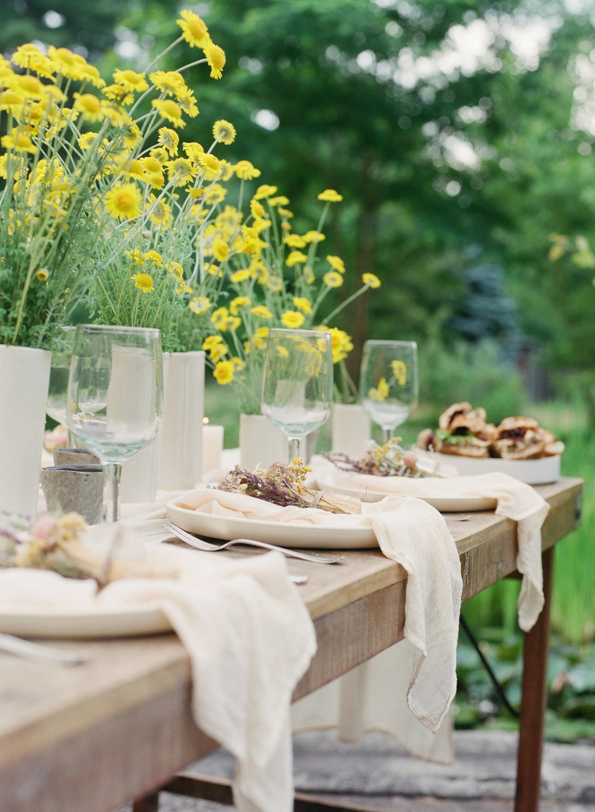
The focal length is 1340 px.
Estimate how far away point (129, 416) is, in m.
1.43
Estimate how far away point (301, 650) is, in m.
1.18
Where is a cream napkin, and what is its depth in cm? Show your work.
Location: (423, 586)
Edge pixels: (198, 489), (454, 637)
Size in pixels = sqrt((454 - 198)^2 + (637 - 489)^2) = 296 px
Real size: about 33.2 cm
Depth = focal length * real size / size in pixels = 1340 * 33.2 / 296 = 150.3 cm
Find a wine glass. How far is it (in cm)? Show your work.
Location: (115, 397)
Edge pixels: (110, 520), (117, 327)
Size in pixels = sqrt((117 - 110)^2 + (520 - 327)^2) = 193 px
Real size: about 20.7 cm
Depth = focal length * real size / size in pixels = 1340 * 20.7 / 193 = 143.7 cm
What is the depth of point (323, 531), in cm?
147.3
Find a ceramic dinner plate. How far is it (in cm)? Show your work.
Location: (271, 531)
Edge pixels: (168, 518), (376, 542)
Size in pixels = sqrt((376 - 168)^2 + (542 - 518)^2) = 209 px
Real size: about 23.2 cm
Depth = focal length * real size / size in pixels = 1340 * 23.2 / 209 = 148.7 cm
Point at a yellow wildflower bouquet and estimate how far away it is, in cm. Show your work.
Location: (270, 286)
Edge pixels: (248, 161), (258, 412)
Size in pixels = sqrt((258 - 248)^2 + (412 - 161)^2) = 251 px
Real size: about 41.5 cm
Depth = focal length * real size / size in pixels = 1340 * 41.5 / 251 = 221.6 cm
